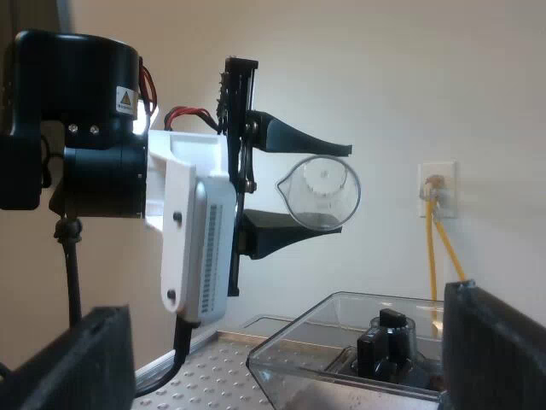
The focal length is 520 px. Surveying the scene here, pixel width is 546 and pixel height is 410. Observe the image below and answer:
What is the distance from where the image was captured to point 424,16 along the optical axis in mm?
1105

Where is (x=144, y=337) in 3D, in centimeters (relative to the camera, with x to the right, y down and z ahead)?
(-39.8, 36.1, 153.2)

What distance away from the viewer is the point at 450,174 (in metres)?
1.102

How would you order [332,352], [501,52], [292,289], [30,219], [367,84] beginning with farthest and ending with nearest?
1. [30,219]
2. [292,289]
3. [367,84]
4. [501,52]
5. [332,352]

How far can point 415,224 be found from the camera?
1.139 metres

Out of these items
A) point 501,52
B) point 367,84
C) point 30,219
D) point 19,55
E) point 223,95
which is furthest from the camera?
point 30,219

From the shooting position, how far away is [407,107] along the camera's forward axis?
1133mm

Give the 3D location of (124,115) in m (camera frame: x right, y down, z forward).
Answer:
(-0.099, -0.062, 0.330)

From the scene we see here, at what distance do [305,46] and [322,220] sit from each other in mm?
942

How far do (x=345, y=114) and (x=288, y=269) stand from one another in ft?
1.316

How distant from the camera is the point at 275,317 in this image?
0.604 metres

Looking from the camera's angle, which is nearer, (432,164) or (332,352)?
(332,352)

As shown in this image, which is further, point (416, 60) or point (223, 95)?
point (416, 60)

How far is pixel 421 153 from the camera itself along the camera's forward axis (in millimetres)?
1126

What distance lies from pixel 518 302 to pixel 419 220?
25.2 cm

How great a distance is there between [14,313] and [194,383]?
66.35 inches

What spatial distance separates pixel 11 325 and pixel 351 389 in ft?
6.241

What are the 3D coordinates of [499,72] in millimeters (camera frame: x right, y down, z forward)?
(437, -284, 1050)

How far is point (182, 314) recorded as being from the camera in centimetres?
30.2

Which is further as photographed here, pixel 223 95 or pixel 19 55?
pixel 223 95

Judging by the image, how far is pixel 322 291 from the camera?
4.128 feet

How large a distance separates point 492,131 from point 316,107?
392 mm

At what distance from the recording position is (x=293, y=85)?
4.121 feet
